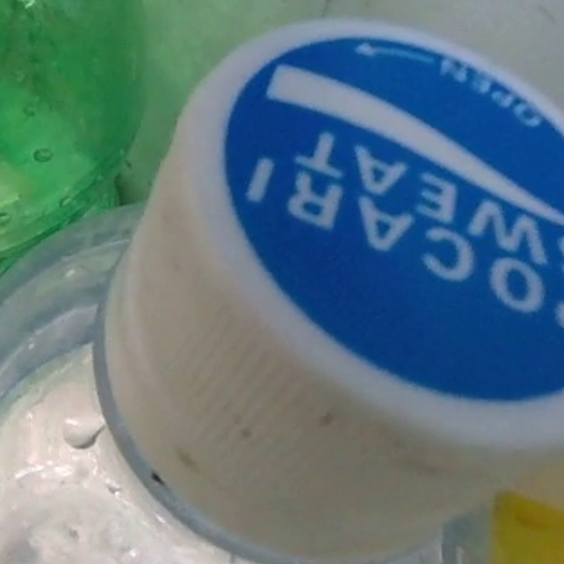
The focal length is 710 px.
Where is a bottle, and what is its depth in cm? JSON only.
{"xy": [226, 431], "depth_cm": 5.6}
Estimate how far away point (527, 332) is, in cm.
5.2
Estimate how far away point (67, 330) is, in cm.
8.1
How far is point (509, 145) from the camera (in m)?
0.060
